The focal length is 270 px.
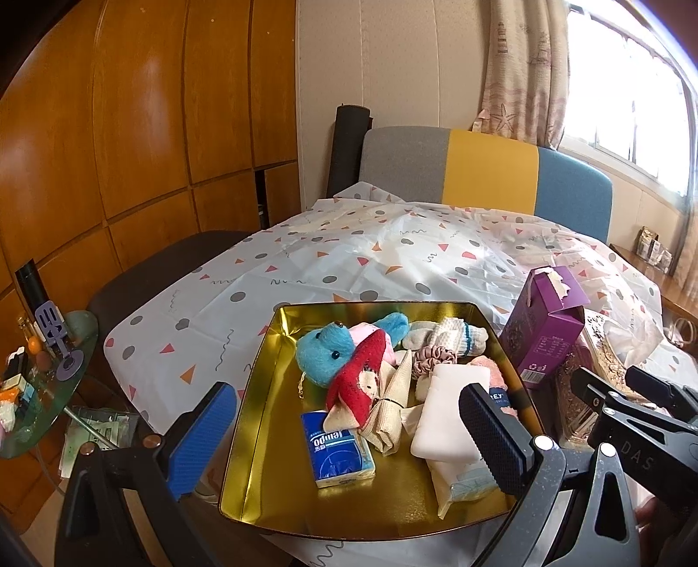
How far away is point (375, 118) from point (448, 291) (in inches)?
44.61

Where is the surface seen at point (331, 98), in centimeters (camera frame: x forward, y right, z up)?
(113.3, -8.0, 111.7)

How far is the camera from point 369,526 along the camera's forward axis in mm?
165

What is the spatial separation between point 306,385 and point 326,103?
1.473m

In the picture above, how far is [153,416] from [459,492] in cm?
35.0

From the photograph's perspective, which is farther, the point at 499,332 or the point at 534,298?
the point at 499,332

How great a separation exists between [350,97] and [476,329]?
1379mm

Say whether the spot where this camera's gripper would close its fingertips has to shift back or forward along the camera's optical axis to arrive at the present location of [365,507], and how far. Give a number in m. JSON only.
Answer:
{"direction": "forward", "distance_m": 0.050}

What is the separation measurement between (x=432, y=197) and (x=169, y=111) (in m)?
1.066

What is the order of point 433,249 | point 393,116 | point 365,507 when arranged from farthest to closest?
point 393,116
point 433,249
point 365,507

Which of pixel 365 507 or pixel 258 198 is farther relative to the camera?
pixel 258 198

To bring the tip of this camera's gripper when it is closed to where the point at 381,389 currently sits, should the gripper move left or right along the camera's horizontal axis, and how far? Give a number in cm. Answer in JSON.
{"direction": "right", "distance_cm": 3.4}

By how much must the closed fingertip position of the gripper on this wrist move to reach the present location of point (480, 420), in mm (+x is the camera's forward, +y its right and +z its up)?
(-44, 51, -9)

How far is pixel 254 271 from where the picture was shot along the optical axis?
0.545m

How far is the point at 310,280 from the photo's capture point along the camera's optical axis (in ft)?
1.652

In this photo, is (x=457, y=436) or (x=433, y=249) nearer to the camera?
(x=457, y=436)

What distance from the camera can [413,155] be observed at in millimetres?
944

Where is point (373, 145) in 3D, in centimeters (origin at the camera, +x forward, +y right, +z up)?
(101.3, 11.6, 69.4)

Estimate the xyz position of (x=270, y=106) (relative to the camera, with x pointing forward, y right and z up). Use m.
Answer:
(1.052, -0.387, 1.011)

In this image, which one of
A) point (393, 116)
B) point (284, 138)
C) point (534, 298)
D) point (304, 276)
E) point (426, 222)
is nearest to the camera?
point (534, 298)

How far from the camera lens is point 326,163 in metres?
1.366

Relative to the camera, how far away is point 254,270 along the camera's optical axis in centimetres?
54.5

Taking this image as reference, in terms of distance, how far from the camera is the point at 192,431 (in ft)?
0.231

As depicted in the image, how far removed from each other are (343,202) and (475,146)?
579 mm

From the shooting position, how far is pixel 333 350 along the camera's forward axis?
26.9 centimetres

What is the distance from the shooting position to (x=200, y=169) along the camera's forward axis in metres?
0.853

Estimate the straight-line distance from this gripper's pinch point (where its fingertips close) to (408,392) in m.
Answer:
0.174
